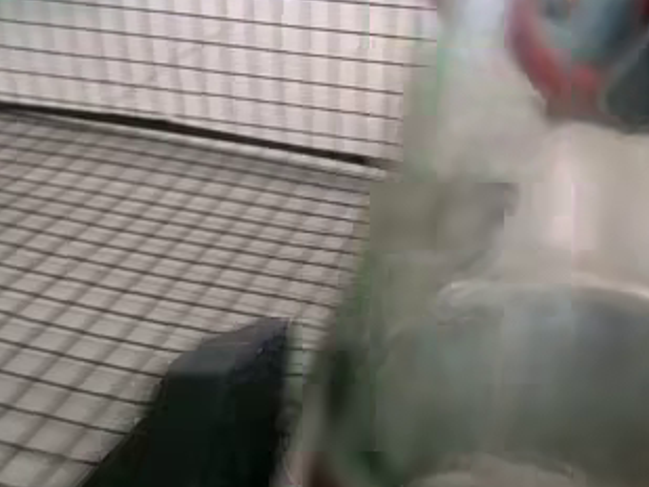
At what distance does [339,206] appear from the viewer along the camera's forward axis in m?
0.345

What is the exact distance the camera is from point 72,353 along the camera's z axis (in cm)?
25.4

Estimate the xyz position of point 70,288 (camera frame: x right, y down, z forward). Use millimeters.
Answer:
(-83, 15, 287)

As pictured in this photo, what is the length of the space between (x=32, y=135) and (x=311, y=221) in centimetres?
15.3

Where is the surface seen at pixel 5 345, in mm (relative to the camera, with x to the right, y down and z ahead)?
(-93, 30, 257)

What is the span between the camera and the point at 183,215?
1.106 ft

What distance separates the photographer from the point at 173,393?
80mm

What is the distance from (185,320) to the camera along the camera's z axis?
0.270 metres

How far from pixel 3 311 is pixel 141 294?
42 millimetres

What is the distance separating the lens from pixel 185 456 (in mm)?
71

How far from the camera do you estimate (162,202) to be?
1.137 ft

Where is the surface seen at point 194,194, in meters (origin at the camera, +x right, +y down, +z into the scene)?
(-0.052, -0.020, 0.353)

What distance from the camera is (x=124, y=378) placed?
242mm

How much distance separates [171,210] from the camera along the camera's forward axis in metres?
0.341
